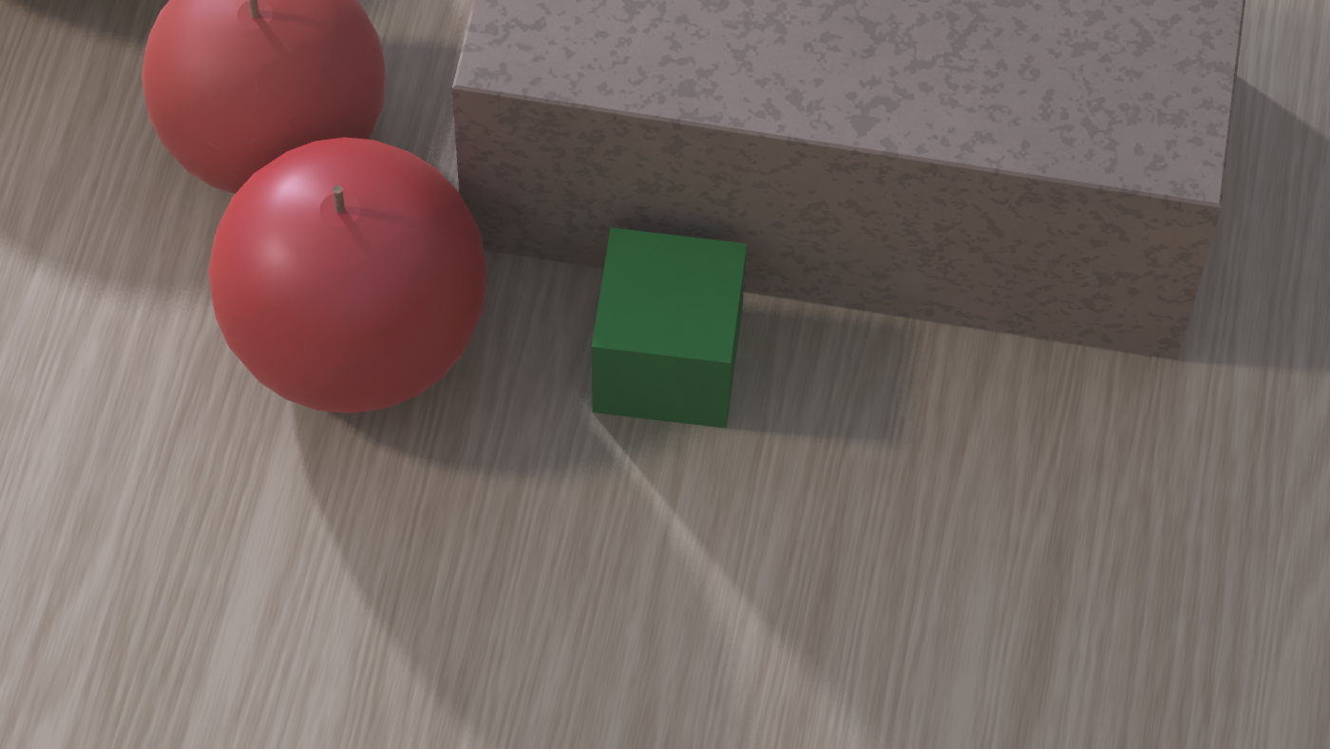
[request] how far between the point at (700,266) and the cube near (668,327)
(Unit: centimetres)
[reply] around 2.1 cm
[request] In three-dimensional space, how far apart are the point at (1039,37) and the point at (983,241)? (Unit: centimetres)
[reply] around 5.7 cm
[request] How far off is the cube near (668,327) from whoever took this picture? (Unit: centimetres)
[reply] around 97.2 cm
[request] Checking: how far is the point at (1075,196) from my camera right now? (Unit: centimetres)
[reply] around 94.7 cm
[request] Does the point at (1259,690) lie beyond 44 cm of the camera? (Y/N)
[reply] Y
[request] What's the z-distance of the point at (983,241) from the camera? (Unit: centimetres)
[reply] around 97.5 cm
